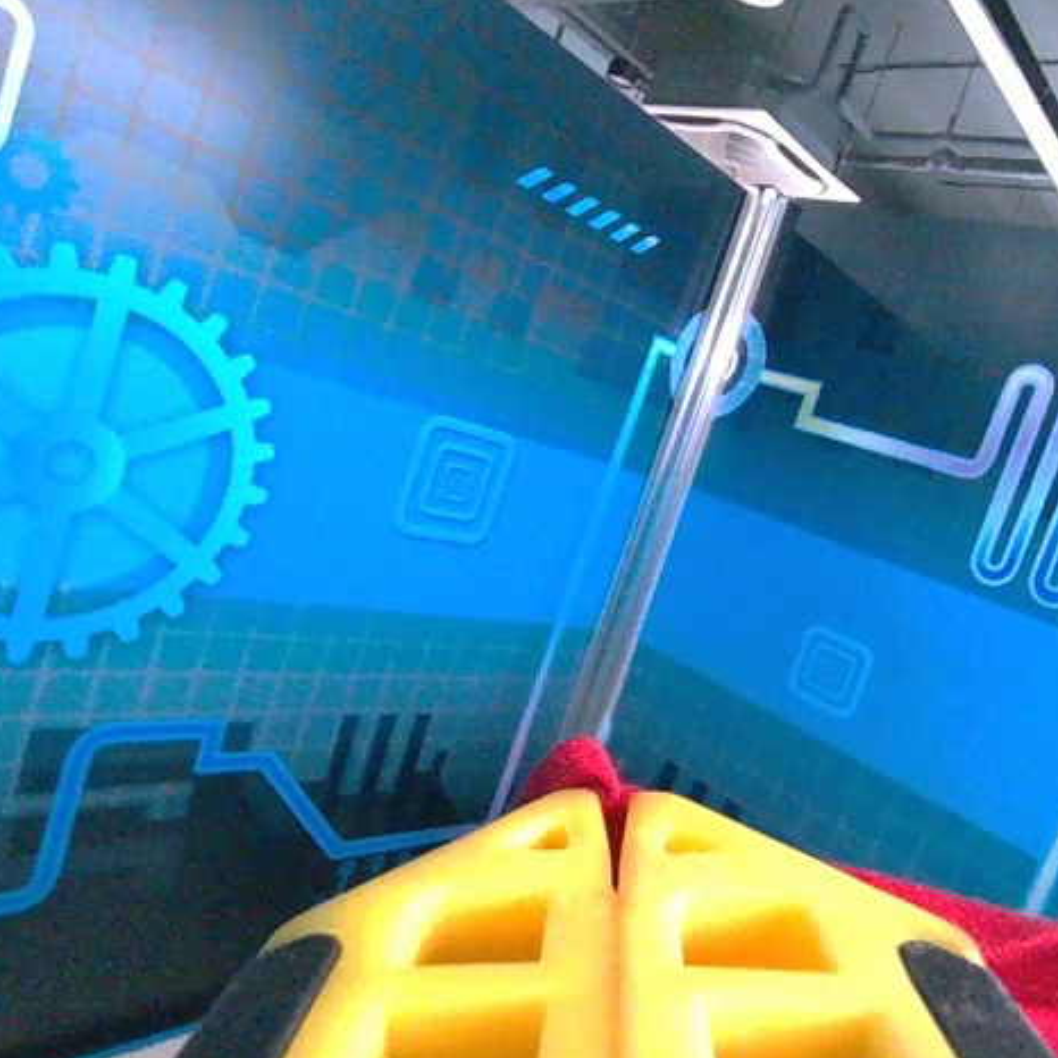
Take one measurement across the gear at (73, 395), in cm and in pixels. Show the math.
Physical size ~ 28.4 cm
Endpoints: (73, 248), (73, 655)
Apparent size = 655 - 248 = 407 px
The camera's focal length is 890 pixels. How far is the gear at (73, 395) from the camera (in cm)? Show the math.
Depth = focal length * physical size / apparent size = 890 * 28.4 / 407 = 62.1 cm
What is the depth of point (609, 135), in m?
0.831
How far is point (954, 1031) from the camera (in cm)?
5.3
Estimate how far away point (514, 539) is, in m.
0.909
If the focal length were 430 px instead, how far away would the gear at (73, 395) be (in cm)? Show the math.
Depth = focal length * physical size / apparent size = 430 * 28.4 / 407 = 30.0 cm
